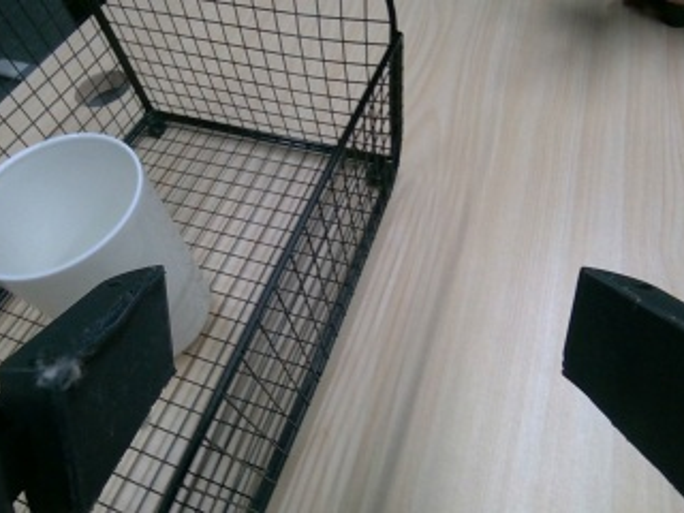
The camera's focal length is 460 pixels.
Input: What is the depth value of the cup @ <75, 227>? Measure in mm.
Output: 222 millimeters.
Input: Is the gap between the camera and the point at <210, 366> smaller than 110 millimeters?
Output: No.
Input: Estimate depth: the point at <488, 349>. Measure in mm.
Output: 243 millimeters.
